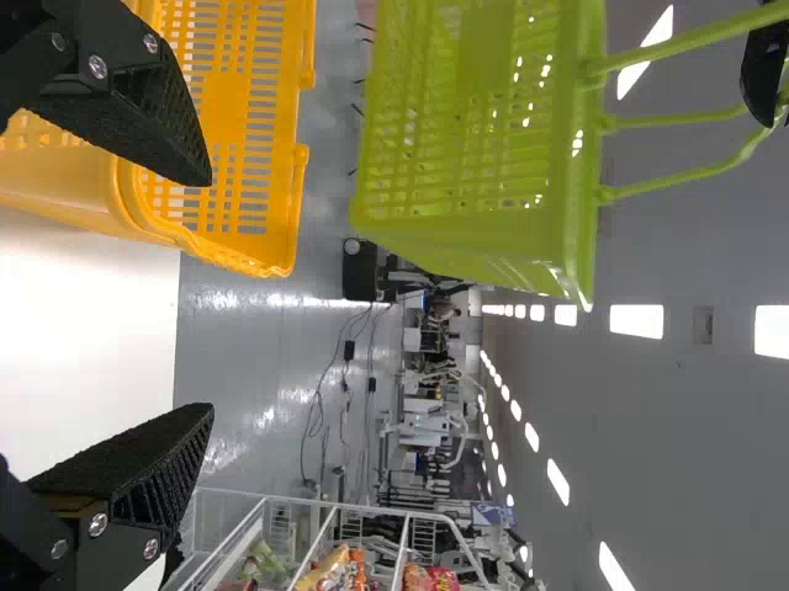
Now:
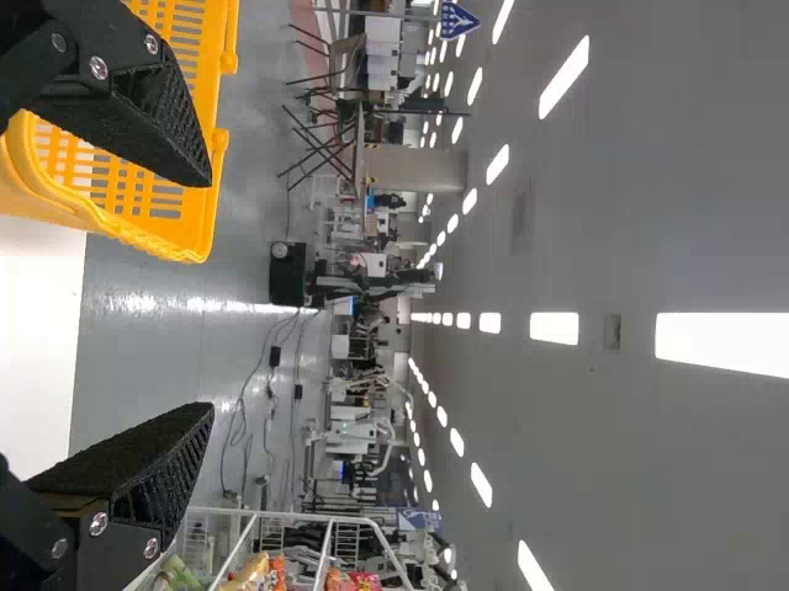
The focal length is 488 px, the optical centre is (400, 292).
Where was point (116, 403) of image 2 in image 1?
[206, 396]
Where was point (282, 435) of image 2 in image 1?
[358, 426]
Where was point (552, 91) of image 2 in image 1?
[631, 70]
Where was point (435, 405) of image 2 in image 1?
[509, 399]
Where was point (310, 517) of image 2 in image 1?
[386, 511]
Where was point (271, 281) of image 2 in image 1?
[345, 277]
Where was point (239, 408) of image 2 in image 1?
[317, 400]
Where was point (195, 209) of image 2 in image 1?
[279, 224]
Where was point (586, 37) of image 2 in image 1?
[670, 7]
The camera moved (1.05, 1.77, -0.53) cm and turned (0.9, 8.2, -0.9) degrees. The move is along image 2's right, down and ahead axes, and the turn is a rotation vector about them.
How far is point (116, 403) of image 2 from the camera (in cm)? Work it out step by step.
In image 1: (206, 396)
Lens distortion: small
With the camera's turn undone = (206, 396) rotated by (-0.9, -8.2, 0.9) degrees = (117, 408)
Disparity in y = 408 − 403 = 5 px, too small to triangulate
Depth ≈ 199.9 cm
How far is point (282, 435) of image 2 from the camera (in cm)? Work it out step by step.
In image 1: (358, 426)
Lens distortion: small
With the camera's turn undone = (358, 426) rotated by (-0.9, -8.2, 0.9) degrees = (284, 436)
Disparity in x = 284 − 282 = 2 px, too small to triangulate
Depth ≈ 543.7 cm
